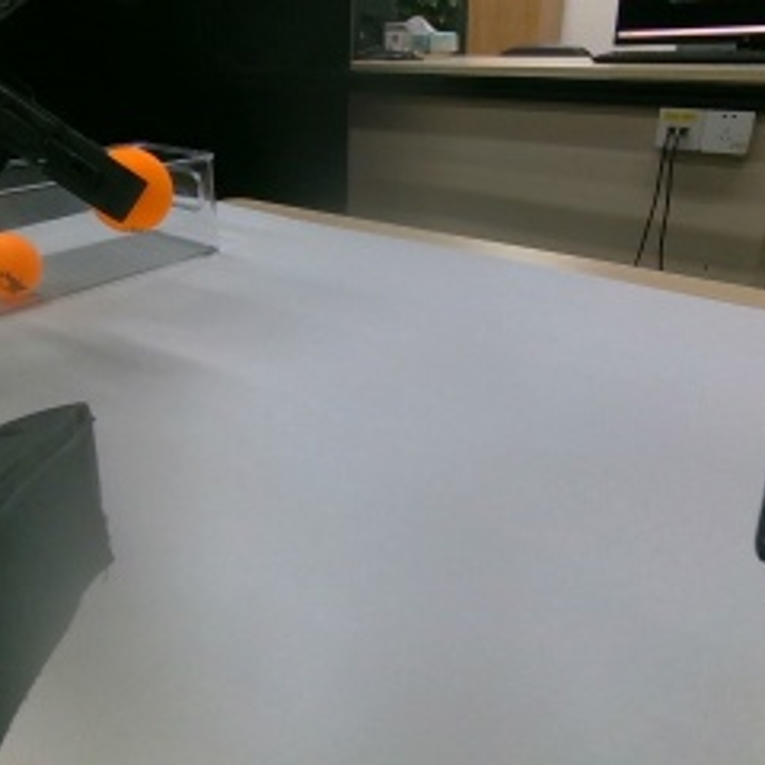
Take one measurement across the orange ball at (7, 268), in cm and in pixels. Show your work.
True span ≈ 3.8 cm
Opposite edges: (7, 234), (7, 298)
Span in the image = 298 - 234 = 64 px
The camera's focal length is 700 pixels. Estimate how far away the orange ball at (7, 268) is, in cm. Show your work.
Depth = focal length * true span / span in the image = 700 * 3.8 / 64 = 41.6 cm
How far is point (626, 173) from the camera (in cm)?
149.5
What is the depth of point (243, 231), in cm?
58.6
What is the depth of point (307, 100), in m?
1.237
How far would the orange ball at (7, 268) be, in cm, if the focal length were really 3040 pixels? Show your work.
Depth = focal length * true span / span in the image = 3040 * 3.8 / 64 = 180.5 cm
